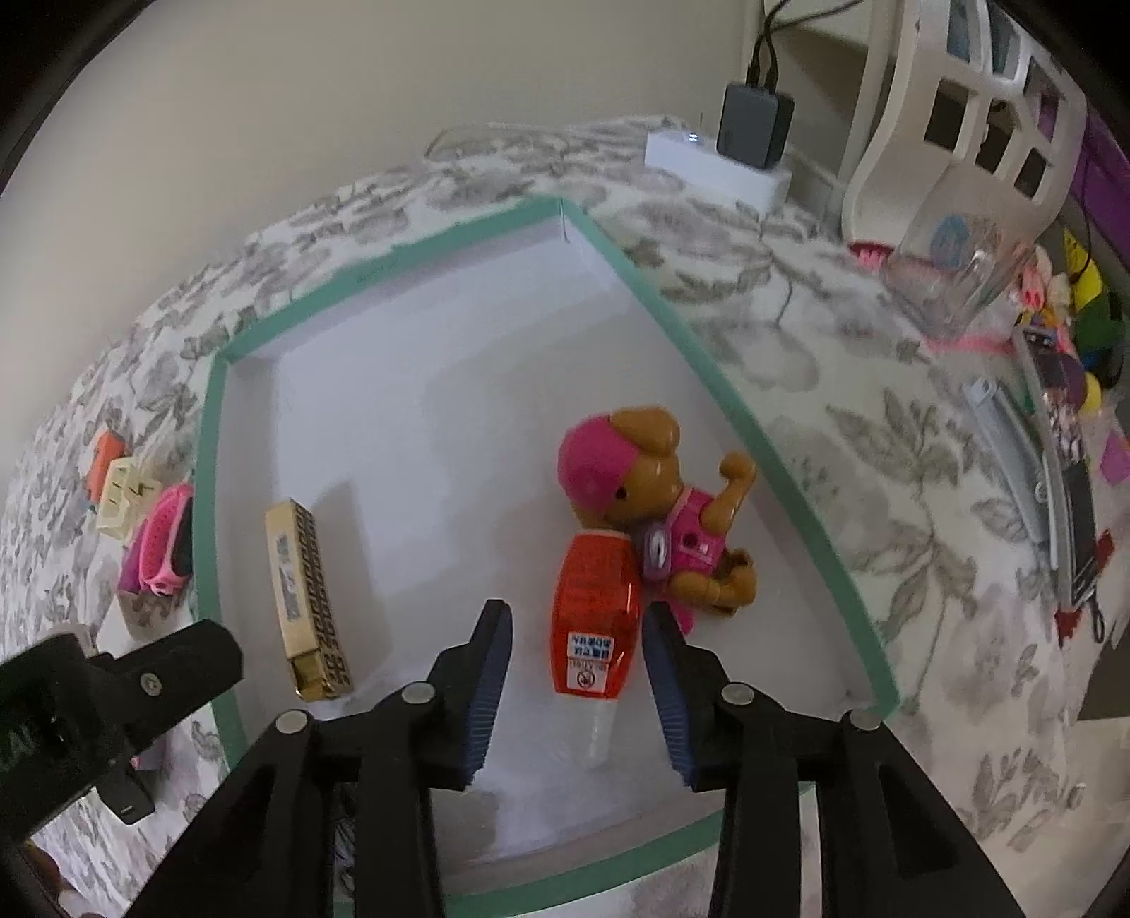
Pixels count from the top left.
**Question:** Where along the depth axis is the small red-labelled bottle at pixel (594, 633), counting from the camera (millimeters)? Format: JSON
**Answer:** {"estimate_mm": 125}

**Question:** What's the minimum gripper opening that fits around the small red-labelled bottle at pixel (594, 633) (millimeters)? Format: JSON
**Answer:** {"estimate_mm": 25}

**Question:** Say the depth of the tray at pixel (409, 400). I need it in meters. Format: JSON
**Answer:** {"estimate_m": 0.191}

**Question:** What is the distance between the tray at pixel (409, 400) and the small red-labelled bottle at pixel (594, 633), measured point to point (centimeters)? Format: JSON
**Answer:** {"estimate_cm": 13.6}

